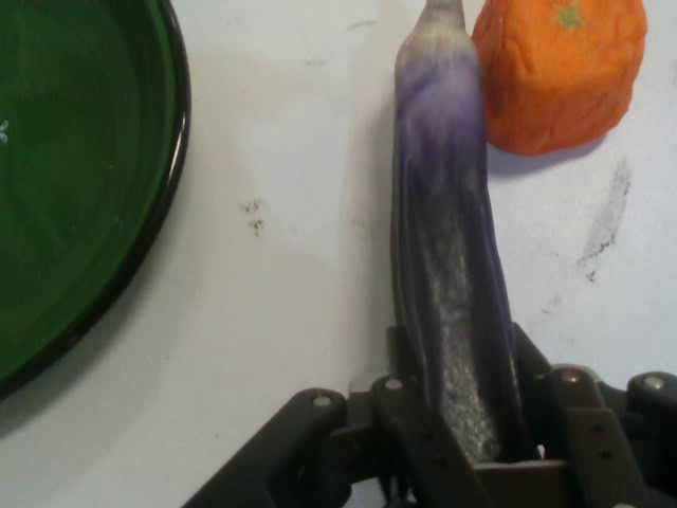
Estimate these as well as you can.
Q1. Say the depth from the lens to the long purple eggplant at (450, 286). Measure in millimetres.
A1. 173 mm

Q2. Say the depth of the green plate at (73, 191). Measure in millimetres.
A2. 245 mm

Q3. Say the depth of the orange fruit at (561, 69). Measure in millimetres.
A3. 207 mm

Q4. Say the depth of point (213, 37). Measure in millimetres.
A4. 264 mm

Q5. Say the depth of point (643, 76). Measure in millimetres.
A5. 255 mm

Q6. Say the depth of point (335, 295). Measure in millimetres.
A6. 235 mm

